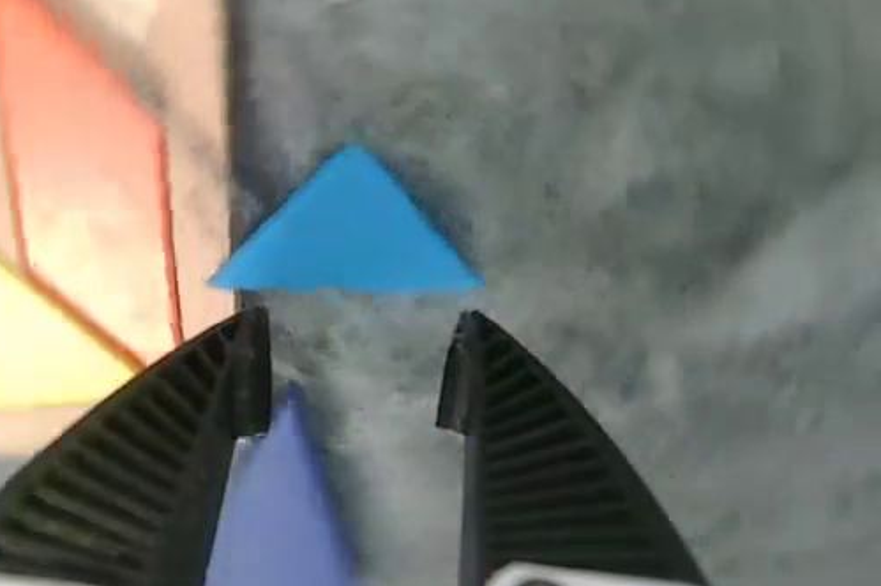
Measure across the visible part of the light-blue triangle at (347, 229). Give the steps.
Real size: about 2.5 cm
Endpoints: (346, 289), (349, 146)
Apparent size = sqrt((349 - 346)^2 + (289 - 146)^2) = 143 px
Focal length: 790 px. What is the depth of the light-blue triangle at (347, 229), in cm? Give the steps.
Depth = focal length * real size / apparent size = 790 * 2.5 / 143 = 13.8 cm
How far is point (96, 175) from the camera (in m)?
0.135
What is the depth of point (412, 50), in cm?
13.8
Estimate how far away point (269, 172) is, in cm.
14.4
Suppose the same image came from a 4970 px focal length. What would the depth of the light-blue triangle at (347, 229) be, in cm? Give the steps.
Depth = focal length * real size / apparent size = 4970 * 2.5 / 143 = 86.9 cm
